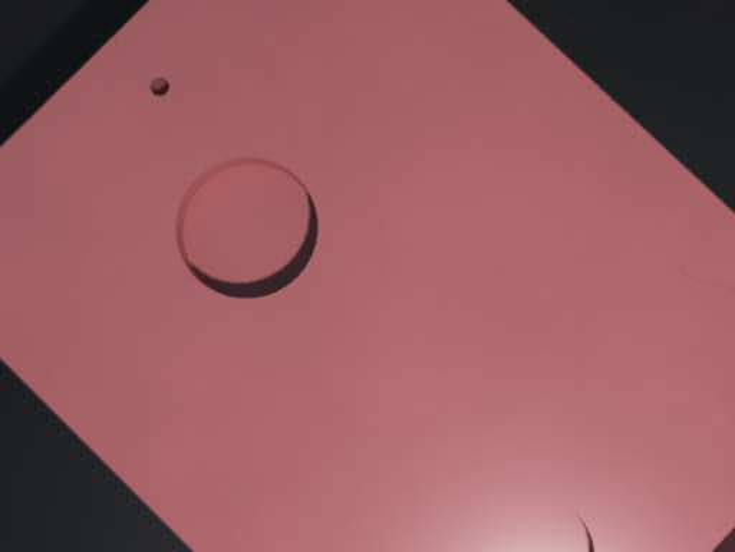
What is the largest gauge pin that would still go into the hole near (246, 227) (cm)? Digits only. 3.5
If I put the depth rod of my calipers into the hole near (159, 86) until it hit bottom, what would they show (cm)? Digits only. 0.7
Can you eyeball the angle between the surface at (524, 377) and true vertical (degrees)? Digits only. 90
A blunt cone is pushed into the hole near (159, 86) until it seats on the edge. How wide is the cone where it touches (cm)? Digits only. 0.5
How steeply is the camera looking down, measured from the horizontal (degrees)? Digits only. 85
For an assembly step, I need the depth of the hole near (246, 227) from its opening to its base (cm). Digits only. 0.9
